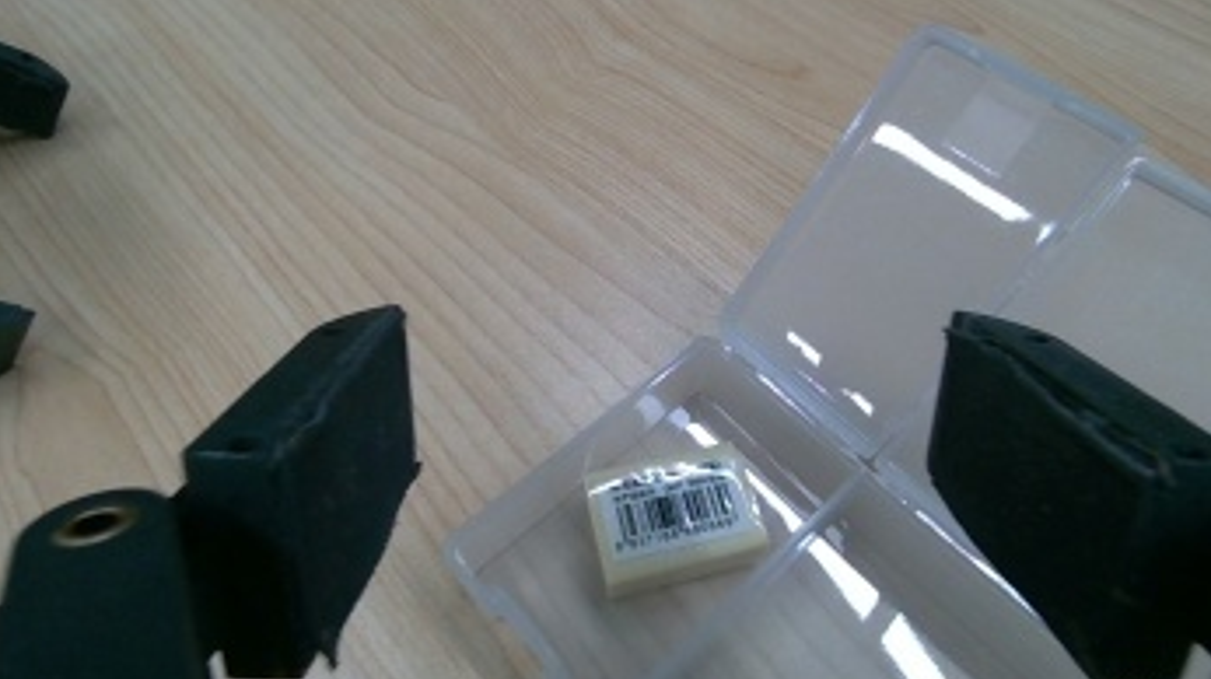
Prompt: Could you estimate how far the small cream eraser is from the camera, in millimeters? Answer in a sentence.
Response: It's roughly 148 millimetres from the lens.

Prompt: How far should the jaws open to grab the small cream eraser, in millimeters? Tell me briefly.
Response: Around 32 millimetres, I'd say.

